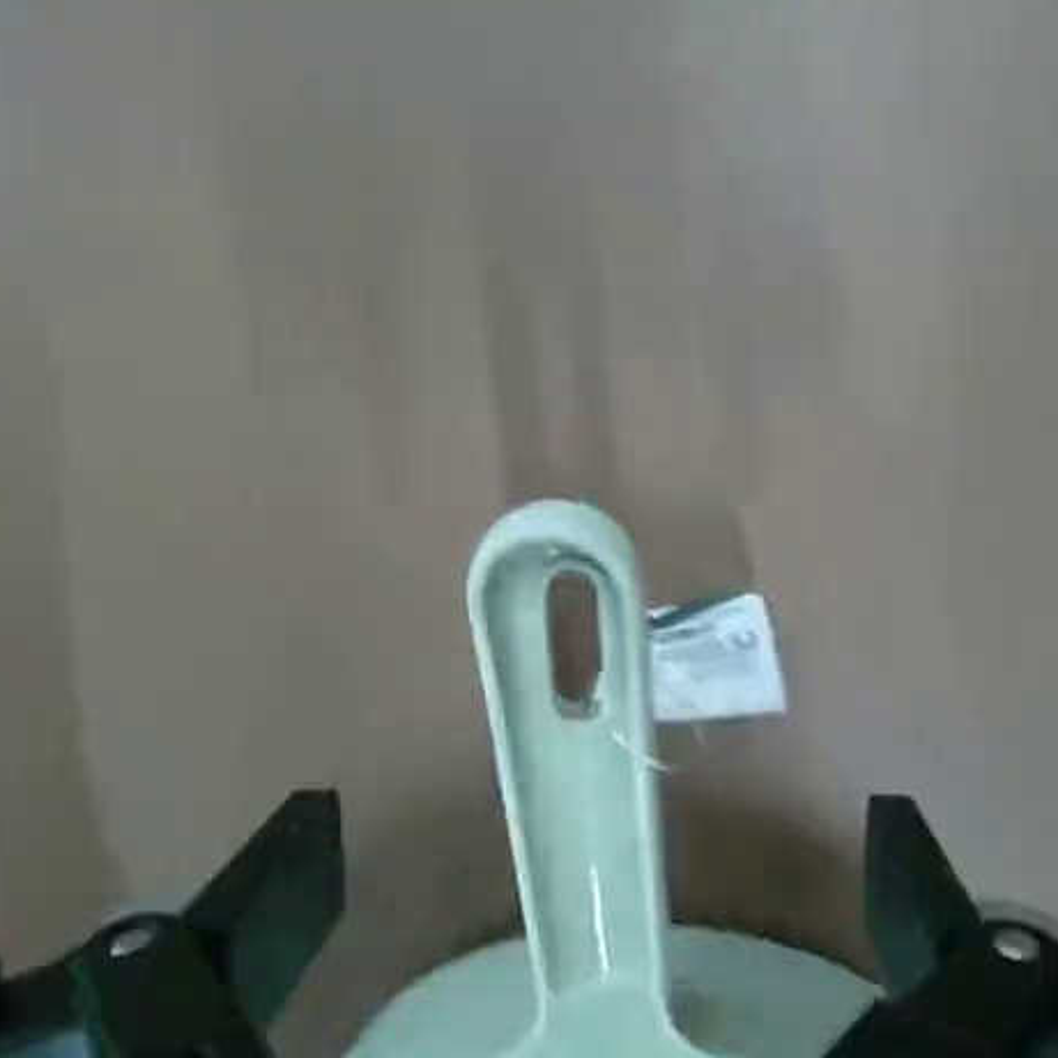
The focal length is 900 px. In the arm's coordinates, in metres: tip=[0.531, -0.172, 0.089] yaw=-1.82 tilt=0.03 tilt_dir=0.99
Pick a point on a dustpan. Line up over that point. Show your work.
Dustpan: pixel (603, 978)
Where the gripper would land: (624, 745)
Error right in the picture ≈ -0.006 m
Error up in the picture ≈ -0.061 m
Picture right, in the arm's axes = (cos(yaw), sin(yaw)) = (cos(-1.82), sin(-1.82)) = (-0.247, -0.969)
Picture up, in the arm's axes = (-sin(yaw), cos(yaw)) = (0.969, -0.247)
Move = error right × picture right + error up × picture up = -0.006 × (-0.247, -0.969) + (-0.061) × (0.969, -0.247) = (-0.058, 0.021) m
Goal = tip + move = (0.531, -0.172) + (-0.058, 0.021) = (0.473, -0.151) m
Distance to move = √((-0.058)² + 0.021²) = 0.062 m
Lined up to begin with (within 0.02 m)? 0.062 ≥ 0.02, so no
